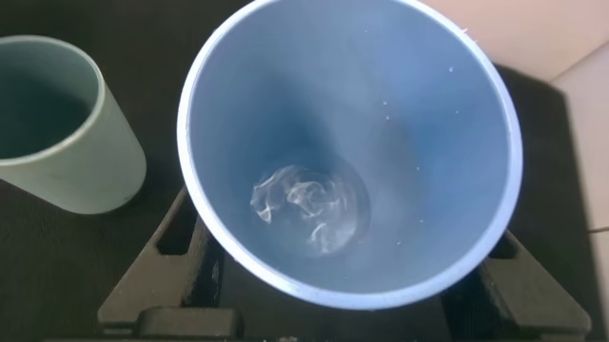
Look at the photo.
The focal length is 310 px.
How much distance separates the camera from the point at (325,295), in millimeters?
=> I'd estimate 57 millimeters.
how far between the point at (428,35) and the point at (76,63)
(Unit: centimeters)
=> The distance is about 18 centimeters.
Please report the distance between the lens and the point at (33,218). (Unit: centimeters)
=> Depth: 21 centimeters.
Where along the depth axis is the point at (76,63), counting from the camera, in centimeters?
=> About 16 centimeters.
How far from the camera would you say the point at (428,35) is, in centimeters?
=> The depth is 9 centimeters.
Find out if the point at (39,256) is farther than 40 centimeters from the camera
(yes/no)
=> no
